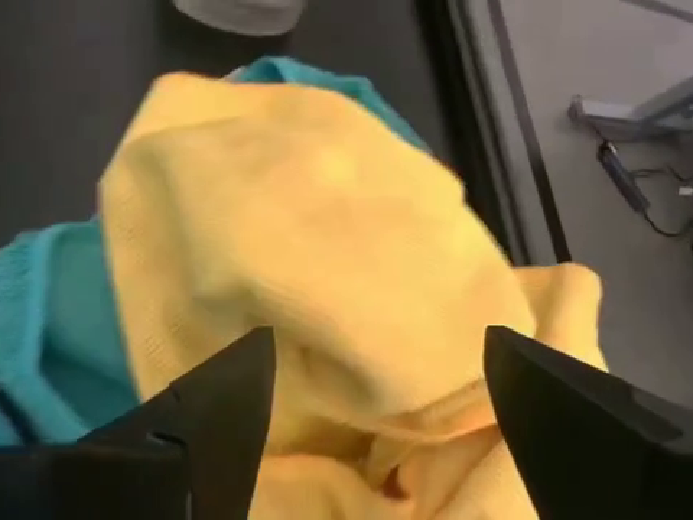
**Question:** Please tell me the depth of the teal cloth located at (41, 340) as seen from the camera.
**Answer:** About 5 in.

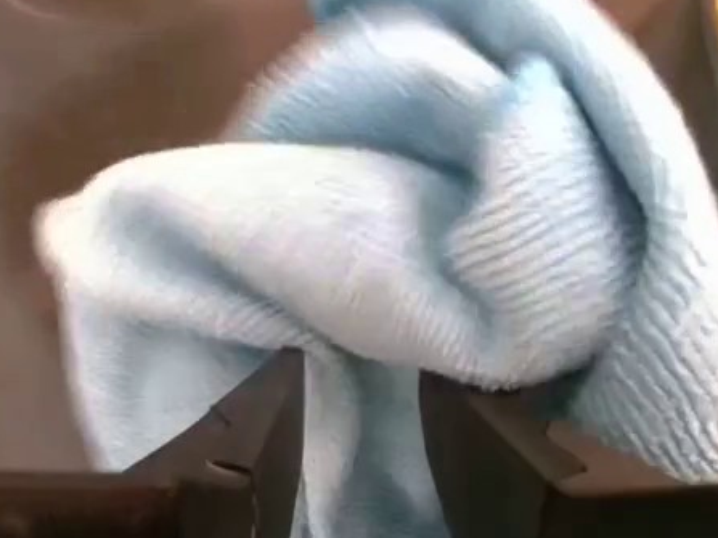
**Question:** Please tell me the depth of the teal towel located at (445, 225) as seen from the camera.
**Answer:** About 3 in.

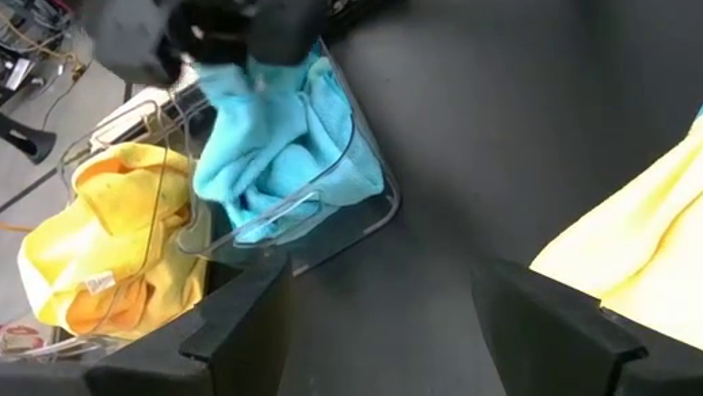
**Question:** Please tell me the depth of the teal blue towel located at (268, 130) as seen from the camera.
**Answer:** About 14 in.

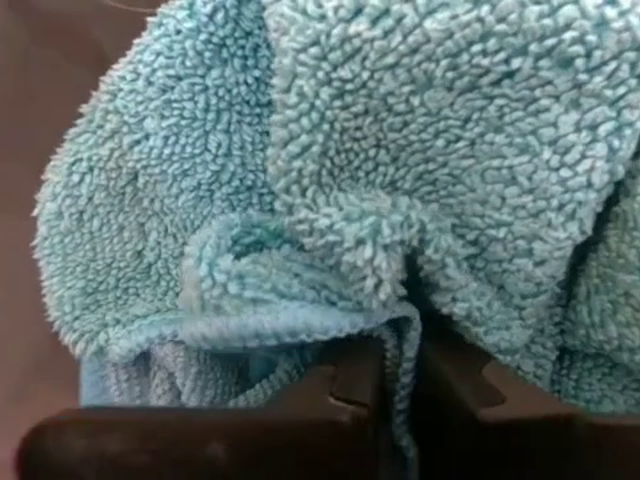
**Question:** Please tell me the depth of the teal towel located at (458, 187) as seen from the camera.
**Answer:** About 3 in.

